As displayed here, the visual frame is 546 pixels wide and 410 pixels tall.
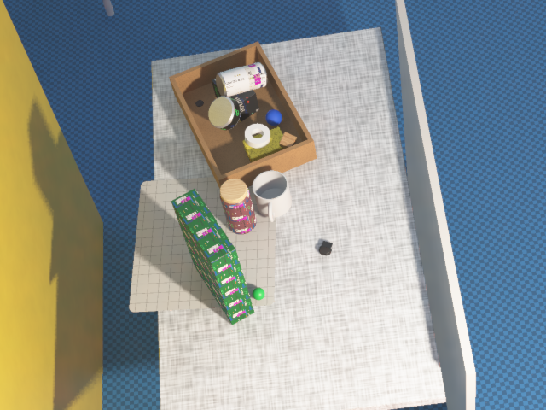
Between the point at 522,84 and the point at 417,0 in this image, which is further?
the point at 417,0

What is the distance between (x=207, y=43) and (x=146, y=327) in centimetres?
117.6

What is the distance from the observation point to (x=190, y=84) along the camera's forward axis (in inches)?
127.87

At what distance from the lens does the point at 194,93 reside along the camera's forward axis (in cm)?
325.9

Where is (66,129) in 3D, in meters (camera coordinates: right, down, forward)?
(-0.730, -0.268, 4.253)

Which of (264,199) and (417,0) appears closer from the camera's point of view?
(264,199)

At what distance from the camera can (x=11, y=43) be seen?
3.16m

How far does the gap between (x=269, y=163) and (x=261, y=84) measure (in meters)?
0.24

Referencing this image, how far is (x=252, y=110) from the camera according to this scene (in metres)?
3.18

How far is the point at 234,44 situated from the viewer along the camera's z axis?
437.3cm

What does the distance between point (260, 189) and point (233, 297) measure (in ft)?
1.22

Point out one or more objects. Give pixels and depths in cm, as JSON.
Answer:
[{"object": "ball", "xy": [273, 117], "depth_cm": 312.8}, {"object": "box", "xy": [213, 256], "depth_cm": 261.7}]

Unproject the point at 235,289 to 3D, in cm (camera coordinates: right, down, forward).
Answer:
(-8.5, 19.4, 274.0)

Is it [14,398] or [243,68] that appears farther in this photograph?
[243,68]

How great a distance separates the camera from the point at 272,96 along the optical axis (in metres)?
3.22

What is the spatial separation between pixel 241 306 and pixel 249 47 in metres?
0.79

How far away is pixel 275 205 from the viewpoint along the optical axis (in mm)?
2959

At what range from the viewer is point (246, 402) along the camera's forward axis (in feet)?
8.95
